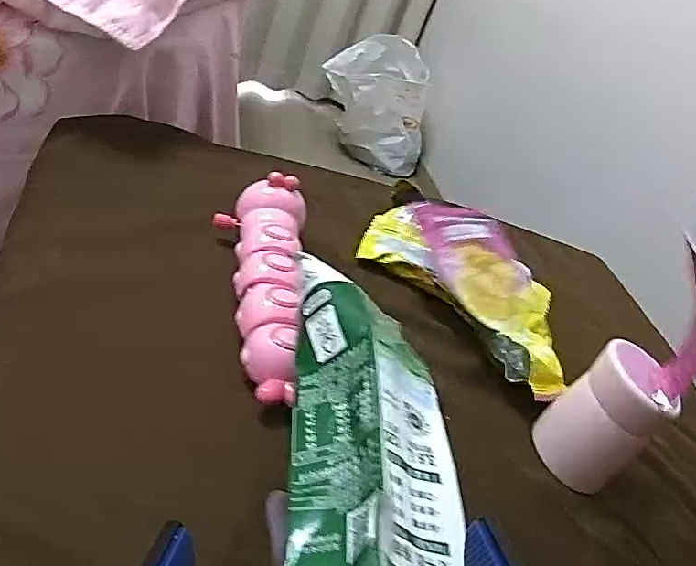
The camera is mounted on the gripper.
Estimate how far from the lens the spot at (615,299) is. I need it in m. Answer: 0.493 meters
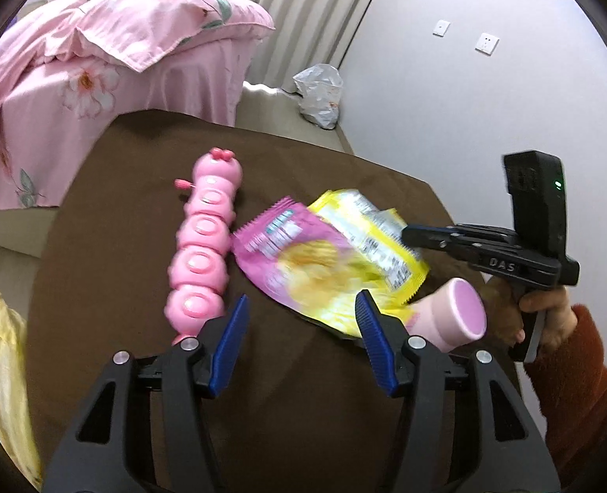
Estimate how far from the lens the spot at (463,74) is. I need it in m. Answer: 0.554 meters
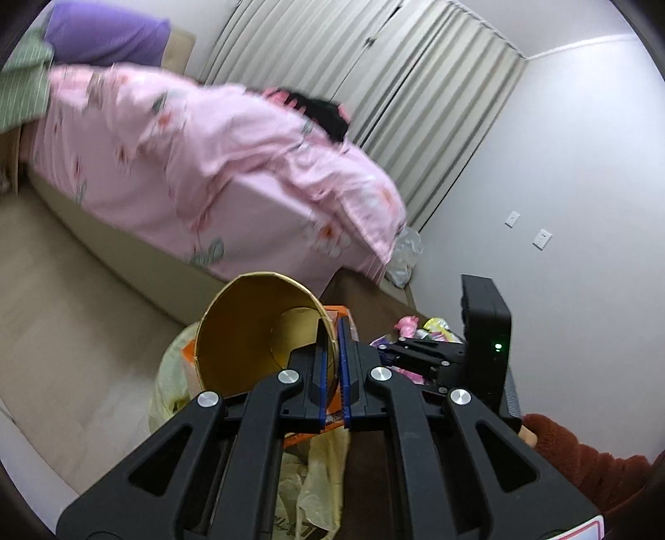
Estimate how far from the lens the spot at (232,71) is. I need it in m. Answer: 1.801 meters
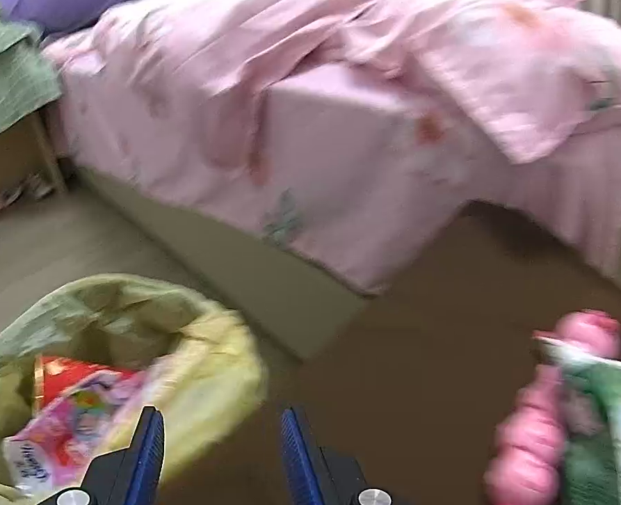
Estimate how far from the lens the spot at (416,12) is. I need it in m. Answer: 0.408 meters
